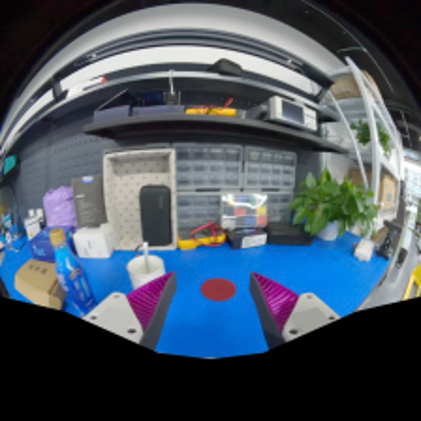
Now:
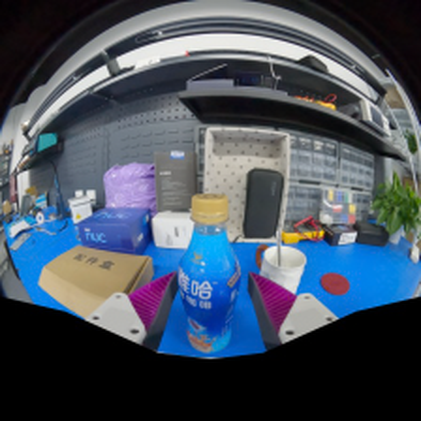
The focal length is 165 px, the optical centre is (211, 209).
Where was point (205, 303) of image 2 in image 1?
[63, 286]
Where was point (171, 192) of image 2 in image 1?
[86, 211]
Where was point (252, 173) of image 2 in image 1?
[142, 190]
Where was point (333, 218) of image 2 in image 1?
[236, 223]
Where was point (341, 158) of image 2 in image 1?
[246, 162]
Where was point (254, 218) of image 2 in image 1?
[149, 229]
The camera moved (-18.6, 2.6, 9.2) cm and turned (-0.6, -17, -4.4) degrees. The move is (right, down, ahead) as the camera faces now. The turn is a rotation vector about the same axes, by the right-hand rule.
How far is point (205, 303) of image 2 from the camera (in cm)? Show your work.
Same point in image 1: (63, 286)
Lens distortion: too large to triangulate
Estimated depth ~ 12.2 cm
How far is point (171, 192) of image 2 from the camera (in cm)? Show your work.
Same point in image 1: (86, 211)
Lens distortion: too large to triangulate
Estimated depth ~ 51.8 cm
